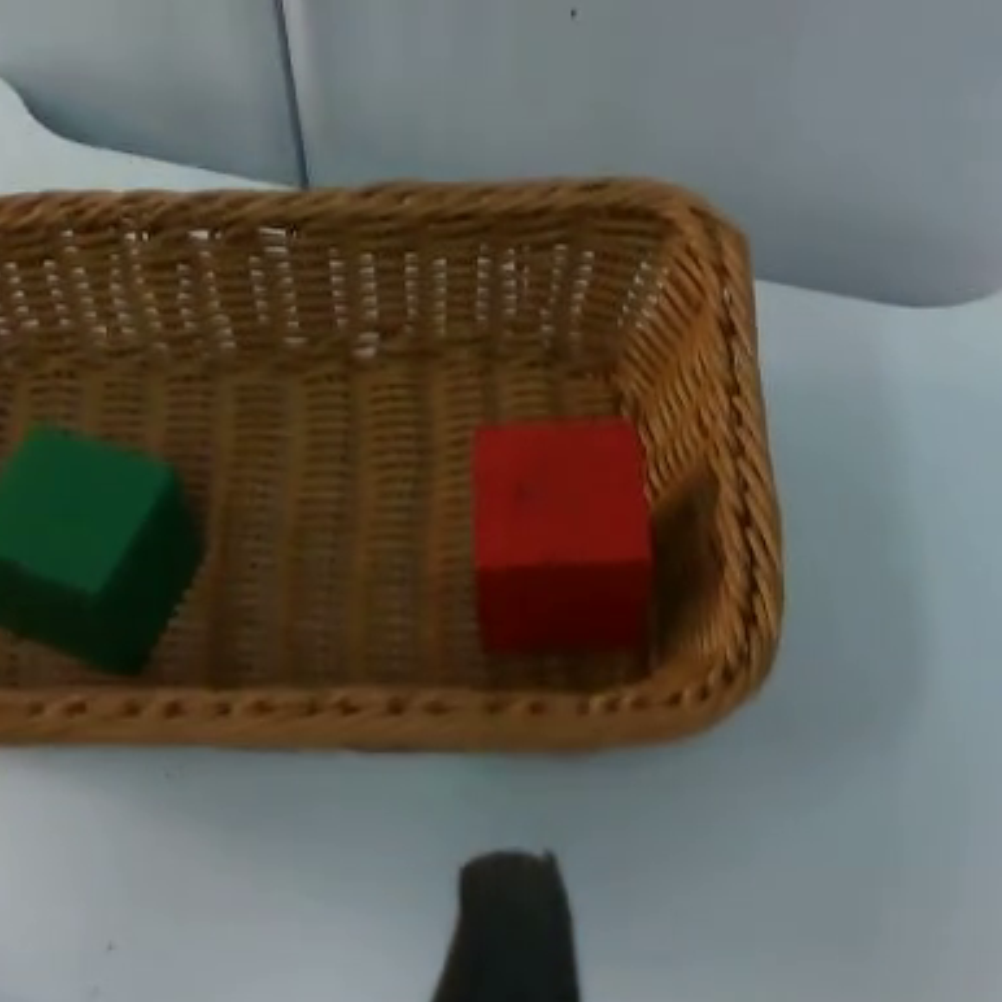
the basket distance to camera: 543 mm
width (the red cube located at <564, 538>): 48 mm
the red cube located at <564, 538> length estimate: 68 mm
